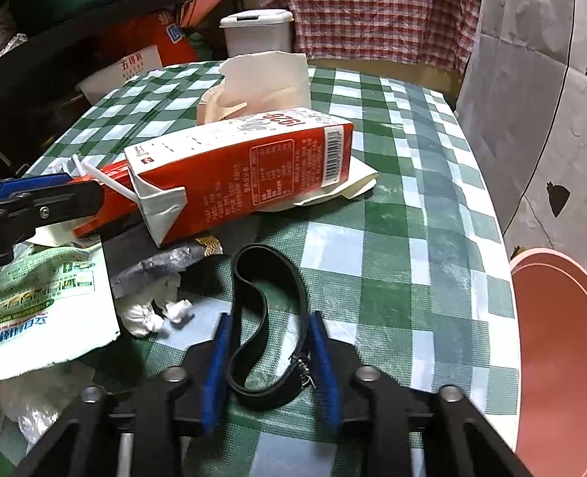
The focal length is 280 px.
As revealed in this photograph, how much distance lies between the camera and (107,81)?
1.254 feet

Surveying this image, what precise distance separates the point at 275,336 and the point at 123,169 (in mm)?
119

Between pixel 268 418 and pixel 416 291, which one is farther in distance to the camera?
pixel 416 291

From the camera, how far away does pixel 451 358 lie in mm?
114

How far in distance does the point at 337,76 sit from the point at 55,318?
384 millimetres

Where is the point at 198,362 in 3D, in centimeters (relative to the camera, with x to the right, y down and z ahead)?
(-3.0, 4.0, 8.2)

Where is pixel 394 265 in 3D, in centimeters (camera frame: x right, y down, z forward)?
(5.6, 1.4, 14.9)

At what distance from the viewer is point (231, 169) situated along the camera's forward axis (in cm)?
12.1

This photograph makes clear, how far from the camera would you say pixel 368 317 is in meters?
0.131

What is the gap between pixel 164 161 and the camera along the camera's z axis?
0.334 feet

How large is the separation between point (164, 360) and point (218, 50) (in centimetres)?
106.0

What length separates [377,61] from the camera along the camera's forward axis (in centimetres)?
87.3

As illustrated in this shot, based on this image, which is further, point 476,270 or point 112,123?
point 112,123

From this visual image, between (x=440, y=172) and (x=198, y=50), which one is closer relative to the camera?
(x=440, y=172)

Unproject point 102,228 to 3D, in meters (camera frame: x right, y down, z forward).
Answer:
(-0.107, -0.007, 0.134)

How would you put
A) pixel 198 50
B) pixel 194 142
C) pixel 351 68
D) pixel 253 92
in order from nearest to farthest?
pixel 194 142
pixel 253 92
pixel 198 50
pixel 351 68

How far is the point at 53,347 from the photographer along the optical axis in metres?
0.064

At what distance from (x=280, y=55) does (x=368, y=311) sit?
0.167m

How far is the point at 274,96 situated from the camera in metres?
0.178

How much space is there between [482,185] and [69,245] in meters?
0.297

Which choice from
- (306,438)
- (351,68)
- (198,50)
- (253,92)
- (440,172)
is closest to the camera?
(306,438)

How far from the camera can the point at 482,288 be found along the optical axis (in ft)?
0.452

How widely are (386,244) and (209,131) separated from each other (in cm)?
11.4
